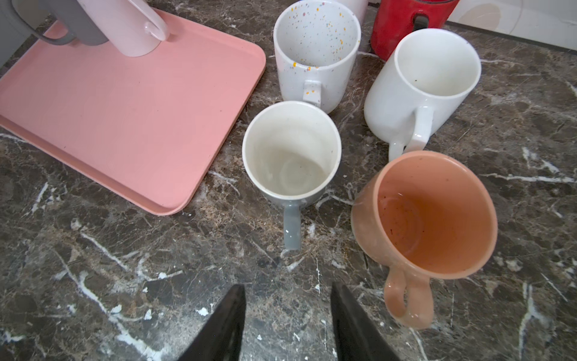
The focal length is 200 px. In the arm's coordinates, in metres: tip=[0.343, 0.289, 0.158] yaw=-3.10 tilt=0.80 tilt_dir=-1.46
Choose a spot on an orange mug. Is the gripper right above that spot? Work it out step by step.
Orange mug: pixel (427, 215)
Spot straight below the gripper: (295, 270)
Gap right in the image ≈ 0.147 m
Gap up in the image ≈ 0.052 m
Image right, in the arm's axes = (cos(yaw), sin(yaw)) = (cos(-3.10), sin(-3.10)) = (-0.999, -0.042)
Image up, in the arm's axes = (-sin(yaw), cos(yaw)) = (0.042, -0.999)
Move = gap right · image right + gap up · image up = 0.147 · (-0.999, -0.042) + 0.052 · (0.042, -0.999) = (-0.145, -0.058) m
New position = tip + move = (0.343, 0.289) + (-0.145, -0.058) = (0.198, 0.231) m
Distance to move = √((-0.145)² + (-0.058)²) = 0.156 m
Lined up (within 0.02 m)? 0.156 ≥ 0.02, so no
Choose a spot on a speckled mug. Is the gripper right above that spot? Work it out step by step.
Speckled mug: pixel (315, 47)
Spot straight below the gripper: (295, 270)
Gap right in the image ≈ 0.032 m
Gap up in the image ≈ 0.254 m
Image right, in the arm's axes = (cos(yaw), sin(yaw)) = (cos(-3.10), sin(-3.10)) = (-0.999, -0.042)
Image up, in the arm's axes = (-sin(yaw), cos(yaw)) = (0.042, -0.999)
Move = gap right · image right + gap up · image up = 0.032 · (-0.999, -0.042) + 0.254 · (0.042, -0.999) = (-0.021, -0.255) m
New position = tip + move = (0.343, 0.289) + (-0.021, -0.255) = (0.322, 0.034) m
Distance to move = √((-0.021)² + (-0.255)²) = 0.256 m
Lined up (within 0.02 m)? 0.256 ≥ 0.02, so no
